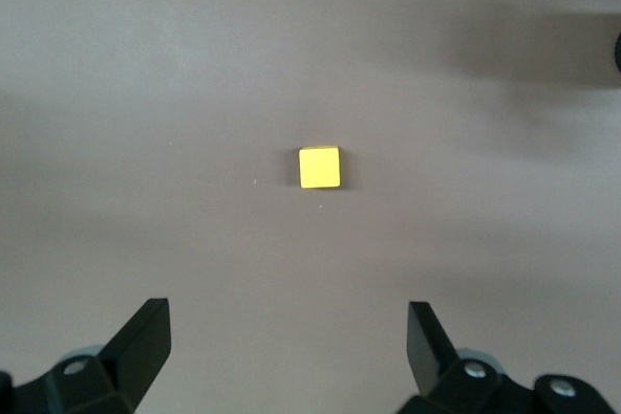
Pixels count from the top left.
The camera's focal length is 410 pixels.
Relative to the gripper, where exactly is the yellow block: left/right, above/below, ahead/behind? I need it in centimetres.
1.5 centimetres right, 2.2 centimetres up, 35.4 centimetres forward.
